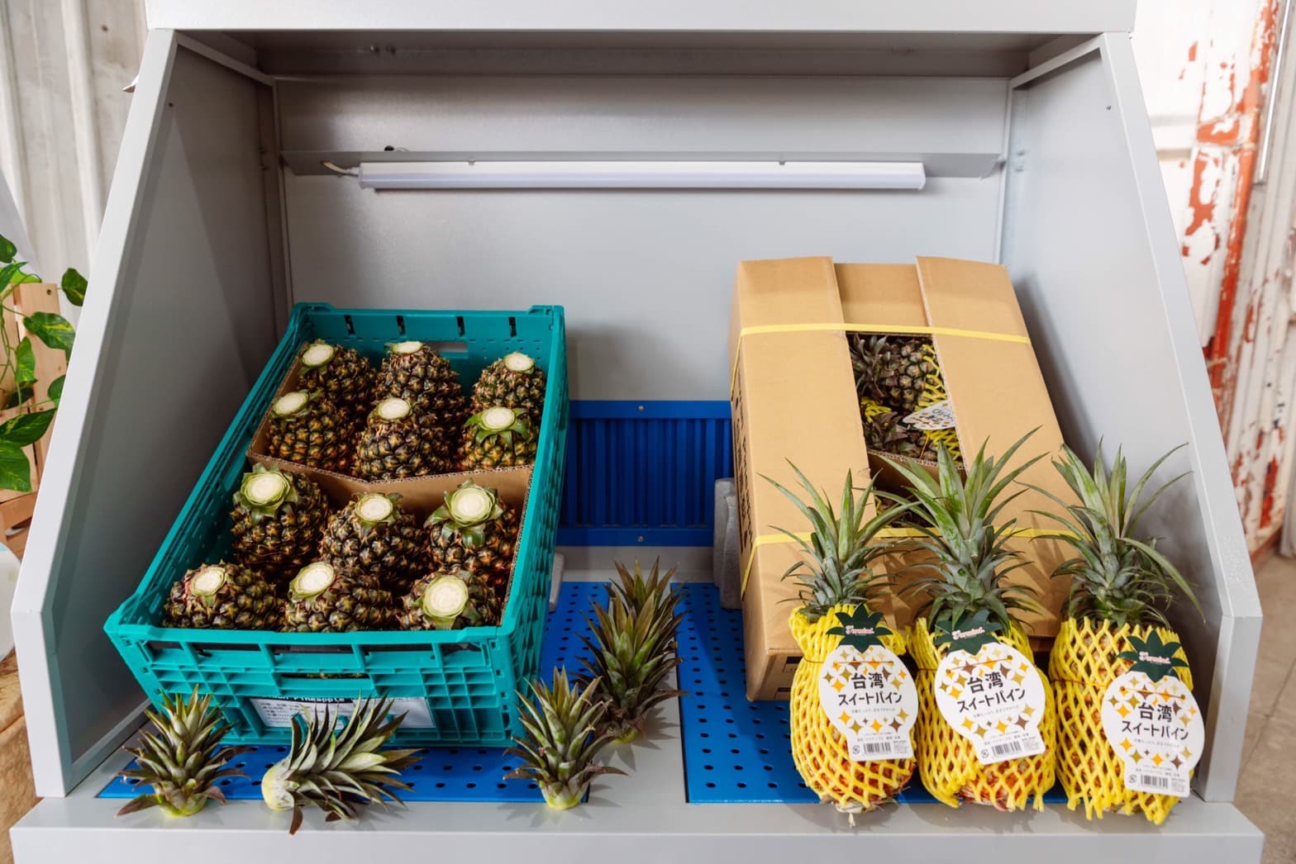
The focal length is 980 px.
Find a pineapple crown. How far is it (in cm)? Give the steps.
Position in the image: (969, 537)
Edge pixels: (942, 446), (971, 614)
Span in pixels = sqrt((971 - 942)**2 + (614 - 446)**2) = 170 px
Actual span ~ 16.0 cm
Depth = focal length * actual span / span in pixels = 980 * 16.0 / 170 = 92.2 cm
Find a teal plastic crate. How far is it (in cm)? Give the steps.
Position in the image: (376, 657)
Edge pixels: (228, 719), (563, 319)
Span in pixels = sqrt((563 - 228)**2 + (719 - 319)**2) = 522 px
Actual span ~ 50.0 cm
Depth = focal length * actual span / span in pixels = 980 * 50.0 / 522 = 93.9 cm
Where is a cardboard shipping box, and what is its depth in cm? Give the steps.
Position in the image: (831, 429)
Edge pixels: (750, 697), (951, 262)
Span in pixels = sqrt((951 - 750)**2 + (697 - 262)**2) = 479 px
Actual span ~ 54.9 cm
Depth = focal length * actual span / span in pixels = 980 * 54.9 / 479 = 112.3 cm
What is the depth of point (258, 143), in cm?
132.4
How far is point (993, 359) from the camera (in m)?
1.138
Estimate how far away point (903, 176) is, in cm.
128.3
